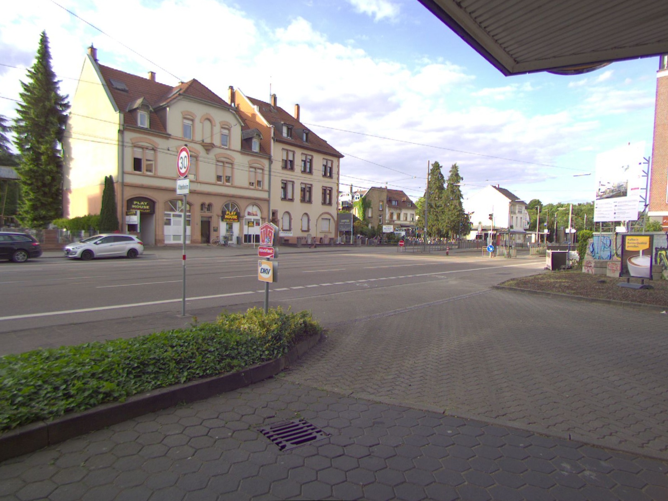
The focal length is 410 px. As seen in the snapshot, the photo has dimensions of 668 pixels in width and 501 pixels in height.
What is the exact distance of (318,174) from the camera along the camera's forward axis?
167 feet

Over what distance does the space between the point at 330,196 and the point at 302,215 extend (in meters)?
5.69

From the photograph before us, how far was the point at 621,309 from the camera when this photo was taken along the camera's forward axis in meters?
9.12

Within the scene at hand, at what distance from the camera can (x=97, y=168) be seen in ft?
111

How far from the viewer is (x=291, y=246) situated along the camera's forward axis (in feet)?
135

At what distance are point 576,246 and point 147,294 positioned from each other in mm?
22064

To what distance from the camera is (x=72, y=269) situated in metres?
15.7

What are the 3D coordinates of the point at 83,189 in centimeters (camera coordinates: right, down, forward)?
(-2234, -520, 3593)

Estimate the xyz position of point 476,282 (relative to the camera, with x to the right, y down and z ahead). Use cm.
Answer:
(521, 114, 1521)

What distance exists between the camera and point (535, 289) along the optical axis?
1226cm

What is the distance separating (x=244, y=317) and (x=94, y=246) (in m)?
21.9

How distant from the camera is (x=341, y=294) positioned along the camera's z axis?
12251mm

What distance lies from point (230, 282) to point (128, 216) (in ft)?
71.9

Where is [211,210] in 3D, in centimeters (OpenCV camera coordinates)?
(-1171, -364, 3896)

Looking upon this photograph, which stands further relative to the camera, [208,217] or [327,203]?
[327,203]

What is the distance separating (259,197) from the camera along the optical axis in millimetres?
43590

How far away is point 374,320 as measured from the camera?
27.3ft

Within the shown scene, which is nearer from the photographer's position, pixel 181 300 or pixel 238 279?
pixel 181 300

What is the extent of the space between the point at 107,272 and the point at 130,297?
5.86m

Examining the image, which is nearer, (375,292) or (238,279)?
(375,292)

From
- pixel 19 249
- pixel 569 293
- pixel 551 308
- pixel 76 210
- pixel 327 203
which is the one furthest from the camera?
pixel 327 203

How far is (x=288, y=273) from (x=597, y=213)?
47.3 feet

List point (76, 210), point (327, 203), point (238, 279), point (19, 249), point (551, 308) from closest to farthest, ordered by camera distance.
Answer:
point (551, 308)
point (238, 279)
point (19, 249)
point (76, 210)
point (327, 203)
